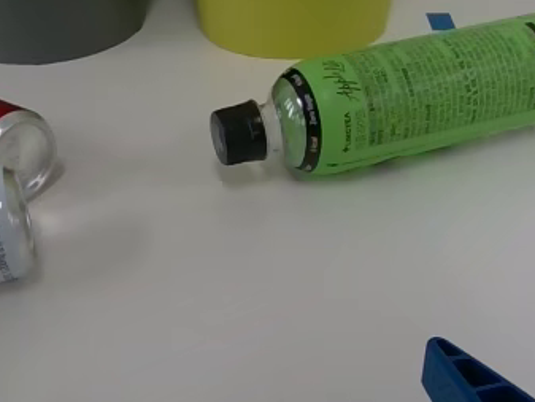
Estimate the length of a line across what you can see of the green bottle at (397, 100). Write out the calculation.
True size ≈ 6.3 cm
Edges: (384, 43), (410, 157)
Size in pixels = √((410 − 384)² + (157 − 43)²) = 117 px
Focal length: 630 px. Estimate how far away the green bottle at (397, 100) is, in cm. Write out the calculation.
Distance from the camera = focal length × true size / size in pixels = 630 × 6.3 / 117 = 33.9 cm
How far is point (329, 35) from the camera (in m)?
0.464
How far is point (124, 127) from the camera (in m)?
0.408
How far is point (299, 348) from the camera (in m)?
0.254
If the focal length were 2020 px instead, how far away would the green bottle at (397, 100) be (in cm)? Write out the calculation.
Distance from the camera = focal length × true size / size in pixels = 2020 × 6.3 / 117 = 108.8 cm
